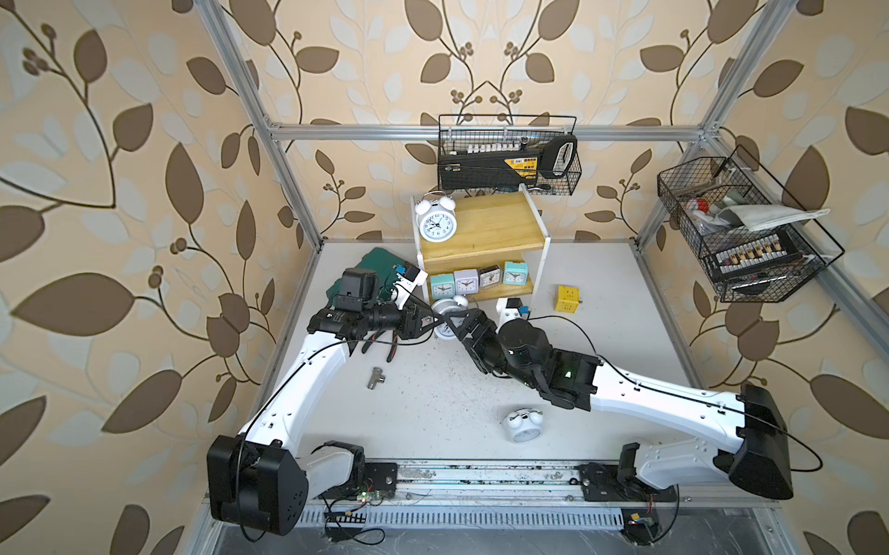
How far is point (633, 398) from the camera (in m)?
0.483
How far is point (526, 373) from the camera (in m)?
0.556
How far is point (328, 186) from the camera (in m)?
1.094
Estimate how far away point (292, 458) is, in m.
0.423
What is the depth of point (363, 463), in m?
0.687
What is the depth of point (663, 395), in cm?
46.4
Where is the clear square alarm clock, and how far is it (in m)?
(489, 277), 0.876 m
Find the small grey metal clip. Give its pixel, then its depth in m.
(377, 376), 0.899 m
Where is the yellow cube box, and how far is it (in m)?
(567, 297), 1.010 m
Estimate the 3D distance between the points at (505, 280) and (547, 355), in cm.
37.5
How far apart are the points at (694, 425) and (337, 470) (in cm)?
56.5
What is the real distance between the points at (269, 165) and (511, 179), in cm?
69.8
